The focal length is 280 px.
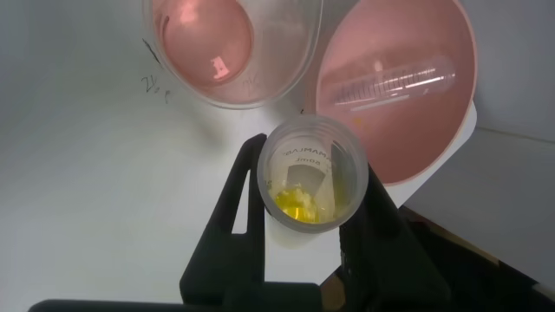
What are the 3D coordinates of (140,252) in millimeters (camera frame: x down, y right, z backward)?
(83, -119, -248)

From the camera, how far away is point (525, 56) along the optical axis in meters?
0.261

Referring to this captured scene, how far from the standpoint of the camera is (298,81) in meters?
0.254

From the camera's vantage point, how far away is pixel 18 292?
0.222 metres

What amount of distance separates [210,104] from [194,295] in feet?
0.616

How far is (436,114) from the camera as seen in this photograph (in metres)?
0.252

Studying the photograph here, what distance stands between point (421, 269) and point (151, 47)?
8.55 inches

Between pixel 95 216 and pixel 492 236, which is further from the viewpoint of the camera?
pixel 492 236

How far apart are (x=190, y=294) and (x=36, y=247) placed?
0.228 m

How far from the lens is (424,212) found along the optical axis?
0.738 m

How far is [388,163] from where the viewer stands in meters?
0.250

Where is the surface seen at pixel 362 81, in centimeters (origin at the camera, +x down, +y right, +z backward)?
(-7.0, 8.0, -25.6)

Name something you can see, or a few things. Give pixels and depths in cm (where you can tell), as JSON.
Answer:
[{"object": "pink bowl", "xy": [434, 130], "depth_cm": 25.1}, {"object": "empty tube", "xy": [390, 82], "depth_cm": 24.6}, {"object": "beaker", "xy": [234, 48]}]

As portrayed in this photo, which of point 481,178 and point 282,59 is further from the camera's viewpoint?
point 481,178

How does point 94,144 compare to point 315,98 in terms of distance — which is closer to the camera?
point 315,98

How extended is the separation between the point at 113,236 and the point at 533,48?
1.325 ft

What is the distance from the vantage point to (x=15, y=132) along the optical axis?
19.2 centimetres

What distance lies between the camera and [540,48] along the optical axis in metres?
0.247
